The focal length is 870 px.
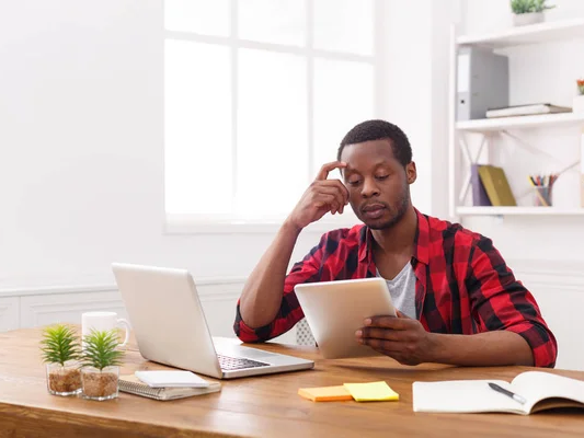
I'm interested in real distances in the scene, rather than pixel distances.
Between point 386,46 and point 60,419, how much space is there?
3.19 meters

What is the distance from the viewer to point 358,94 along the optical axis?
4.25 meters

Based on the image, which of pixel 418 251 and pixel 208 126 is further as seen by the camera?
pixel 208 126

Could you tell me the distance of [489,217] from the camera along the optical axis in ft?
13.1

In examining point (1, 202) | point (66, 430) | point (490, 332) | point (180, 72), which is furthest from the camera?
point (180, 72)

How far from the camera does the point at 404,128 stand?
4.11m

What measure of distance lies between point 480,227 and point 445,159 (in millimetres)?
354

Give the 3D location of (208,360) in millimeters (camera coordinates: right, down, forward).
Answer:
(-155, 263, 1622)

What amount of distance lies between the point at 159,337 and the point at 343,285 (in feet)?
1.29

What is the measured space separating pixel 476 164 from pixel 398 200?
175 cm

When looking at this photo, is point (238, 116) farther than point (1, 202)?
Yes

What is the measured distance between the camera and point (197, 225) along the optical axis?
3684mm

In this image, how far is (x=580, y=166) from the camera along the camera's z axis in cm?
360

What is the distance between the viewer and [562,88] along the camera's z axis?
12.3ft

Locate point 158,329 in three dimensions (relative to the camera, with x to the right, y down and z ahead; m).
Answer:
(-0.27, 0.22, 1.74)

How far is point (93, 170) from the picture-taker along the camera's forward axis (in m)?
3.39

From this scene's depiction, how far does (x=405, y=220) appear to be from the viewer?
218 centimetres

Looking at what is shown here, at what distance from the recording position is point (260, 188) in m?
4.00

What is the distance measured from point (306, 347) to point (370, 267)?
31cm

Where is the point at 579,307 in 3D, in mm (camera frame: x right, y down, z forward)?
(1175, 361, 3591)

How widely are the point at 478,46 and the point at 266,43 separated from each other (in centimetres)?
95

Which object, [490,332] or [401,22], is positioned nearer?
[490,332]

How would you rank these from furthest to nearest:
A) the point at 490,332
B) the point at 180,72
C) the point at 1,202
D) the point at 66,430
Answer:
the point at 180,72 > the point at 1,202 > the point at 490,332 > the point at 66,430
